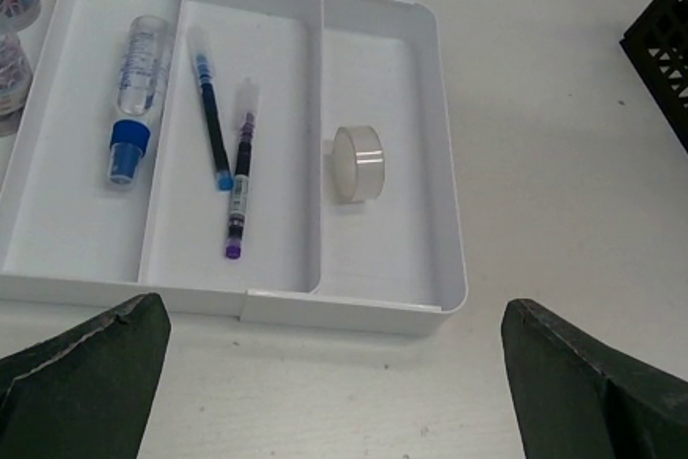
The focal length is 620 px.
Would you mind estimating how wide the glue bottle is in cm? No need to be exact.
=> 3 cm
Find the depth of the blue pen at (197, 35). (Unit: cm) No need to be exact.
=> 47 cm
Depth of the tape roll from the viewer in cm? No need to be exact.
=> 40 cm
Which is at a greater distance from the camera, the glue bottle or the white compartmented tray?
=> the white compartmented tray
